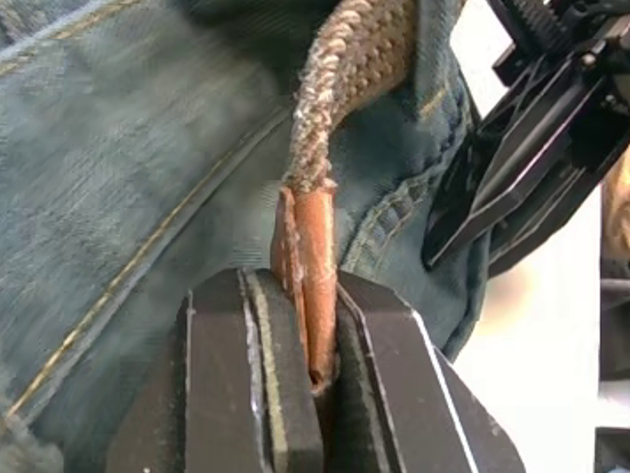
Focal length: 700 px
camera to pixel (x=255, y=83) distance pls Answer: Depth: 141 millimeters.
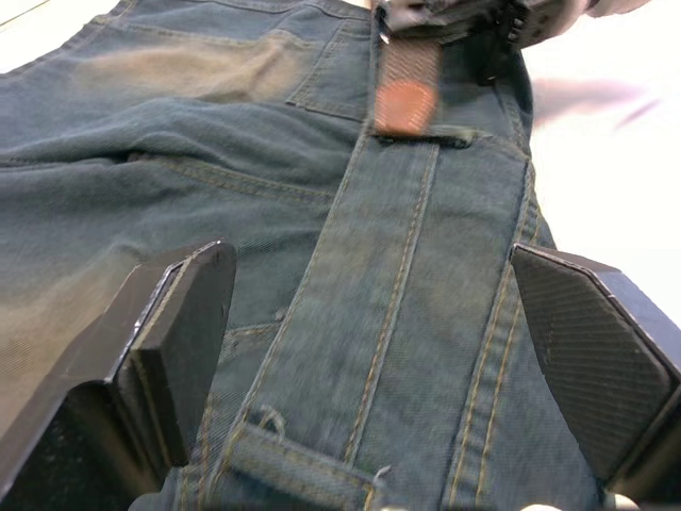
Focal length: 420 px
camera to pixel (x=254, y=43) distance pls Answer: Depth: 326 millimeters.
